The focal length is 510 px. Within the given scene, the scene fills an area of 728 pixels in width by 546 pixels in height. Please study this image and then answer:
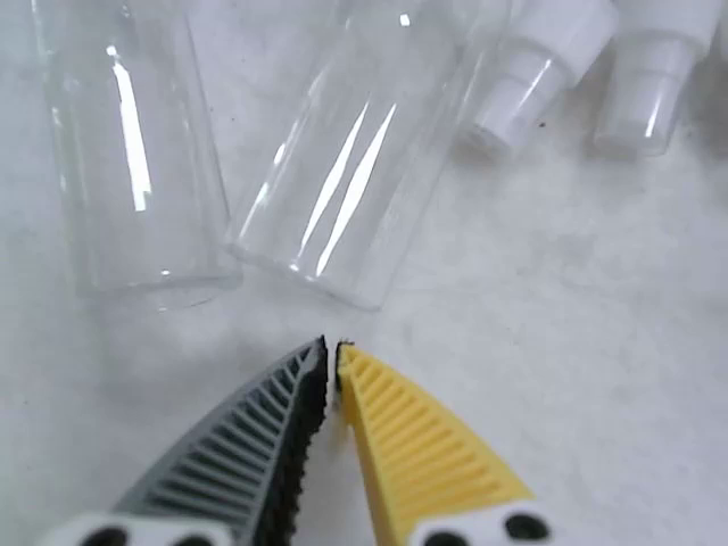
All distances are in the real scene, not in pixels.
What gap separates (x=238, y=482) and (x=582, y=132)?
12.3cm

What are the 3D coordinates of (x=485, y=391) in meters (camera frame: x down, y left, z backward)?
(0.031, -0.031, -0.135)

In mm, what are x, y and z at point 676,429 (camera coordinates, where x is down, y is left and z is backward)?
(38, -77, -127)

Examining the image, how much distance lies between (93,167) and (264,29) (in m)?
0.072

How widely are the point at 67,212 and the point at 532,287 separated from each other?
0.149 meters

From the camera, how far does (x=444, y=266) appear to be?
5.65 inches

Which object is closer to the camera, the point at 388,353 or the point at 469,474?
the point at 469,474

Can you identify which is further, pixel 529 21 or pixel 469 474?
pixel 529 21

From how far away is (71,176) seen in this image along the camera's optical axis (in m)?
0.172

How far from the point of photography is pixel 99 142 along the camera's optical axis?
171 millimetres

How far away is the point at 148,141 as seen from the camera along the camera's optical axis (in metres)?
0.168

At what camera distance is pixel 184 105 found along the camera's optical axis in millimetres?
168

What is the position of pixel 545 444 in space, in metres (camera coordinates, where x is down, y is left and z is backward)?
(0.044, -0.046, -0.132)

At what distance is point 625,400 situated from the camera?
0.130 metres

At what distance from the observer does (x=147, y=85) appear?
0.562 ft

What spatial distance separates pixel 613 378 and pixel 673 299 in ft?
0.083

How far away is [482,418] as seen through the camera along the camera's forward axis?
13.6 centimetres

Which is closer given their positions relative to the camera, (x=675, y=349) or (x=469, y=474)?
(x=469, y=474)

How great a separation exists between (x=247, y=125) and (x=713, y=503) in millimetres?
164

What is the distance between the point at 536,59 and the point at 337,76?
0.060 metres

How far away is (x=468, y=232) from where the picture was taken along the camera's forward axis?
14.3cm
